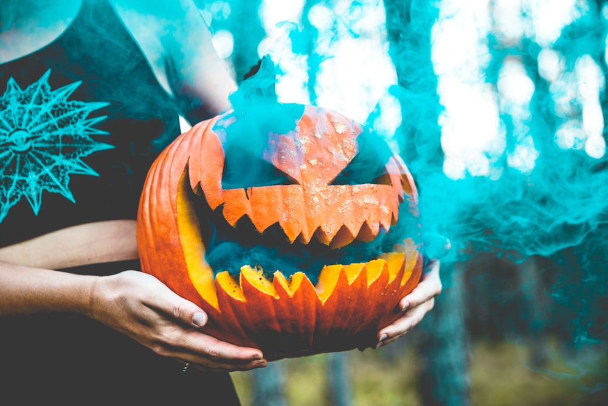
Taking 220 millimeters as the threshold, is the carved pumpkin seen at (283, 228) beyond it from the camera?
Yes.
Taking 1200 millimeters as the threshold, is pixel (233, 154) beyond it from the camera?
No.
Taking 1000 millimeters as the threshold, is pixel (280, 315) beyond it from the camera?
No.
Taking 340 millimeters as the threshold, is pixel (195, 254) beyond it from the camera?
Yes.
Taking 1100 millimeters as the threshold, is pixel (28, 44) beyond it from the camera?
No.
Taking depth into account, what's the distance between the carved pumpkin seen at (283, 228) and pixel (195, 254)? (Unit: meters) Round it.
Around 0.08 meters.
